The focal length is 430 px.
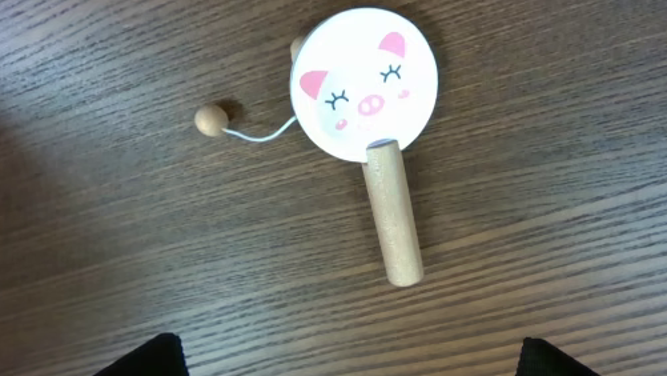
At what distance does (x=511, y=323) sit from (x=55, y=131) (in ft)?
0.682

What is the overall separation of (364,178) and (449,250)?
0.051 metres

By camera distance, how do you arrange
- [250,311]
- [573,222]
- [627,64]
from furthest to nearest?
[250,311]
[573,222]
[627,64]

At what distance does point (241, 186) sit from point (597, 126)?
0.138m

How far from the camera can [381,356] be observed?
0.200 m

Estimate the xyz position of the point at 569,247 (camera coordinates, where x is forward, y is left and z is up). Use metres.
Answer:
(0.172, -0.097, -0.024)

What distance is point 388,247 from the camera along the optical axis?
0.539ft

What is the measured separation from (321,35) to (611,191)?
12.5 centimetres

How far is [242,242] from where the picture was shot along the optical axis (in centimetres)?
18.6

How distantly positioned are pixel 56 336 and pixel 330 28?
0.650 ft

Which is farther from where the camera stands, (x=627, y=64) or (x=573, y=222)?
(x=573, y=222)

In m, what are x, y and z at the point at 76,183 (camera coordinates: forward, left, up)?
(0.184, 0.107, 0.002)

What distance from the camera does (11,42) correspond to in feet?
0.544

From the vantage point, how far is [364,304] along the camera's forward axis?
0.191 meters

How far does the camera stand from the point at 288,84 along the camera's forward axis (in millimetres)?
161

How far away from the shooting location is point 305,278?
7.44 inches

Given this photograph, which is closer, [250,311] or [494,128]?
[494,128]

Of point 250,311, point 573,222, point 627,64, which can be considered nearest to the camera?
point 627,64

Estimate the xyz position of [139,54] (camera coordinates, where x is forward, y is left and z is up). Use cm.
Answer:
(16.3, 7.2, 4.9)

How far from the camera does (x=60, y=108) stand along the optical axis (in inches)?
6.81

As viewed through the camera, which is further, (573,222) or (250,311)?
(250,311)

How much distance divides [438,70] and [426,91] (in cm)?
1.3

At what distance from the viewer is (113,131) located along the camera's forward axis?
6.86 inches
